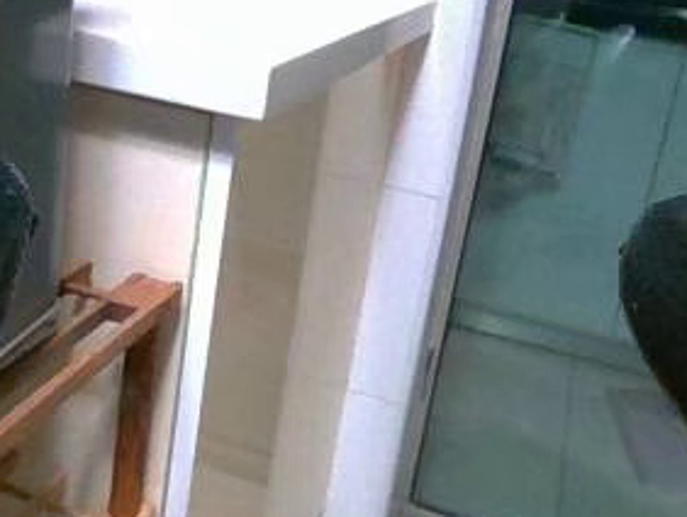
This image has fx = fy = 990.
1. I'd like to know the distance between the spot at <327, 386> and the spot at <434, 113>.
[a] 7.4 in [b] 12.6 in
b
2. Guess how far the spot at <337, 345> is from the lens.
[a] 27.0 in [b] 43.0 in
b
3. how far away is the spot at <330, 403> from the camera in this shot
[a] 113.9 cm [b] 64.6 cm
a
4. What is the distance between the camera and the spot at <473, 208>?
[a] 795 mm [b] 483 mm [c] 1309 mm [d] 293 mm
c
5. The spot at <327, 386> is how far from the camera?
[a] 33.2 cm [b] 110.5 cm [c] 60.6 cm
b
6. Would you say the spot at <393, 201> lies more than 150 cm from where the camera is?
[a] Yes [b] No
b
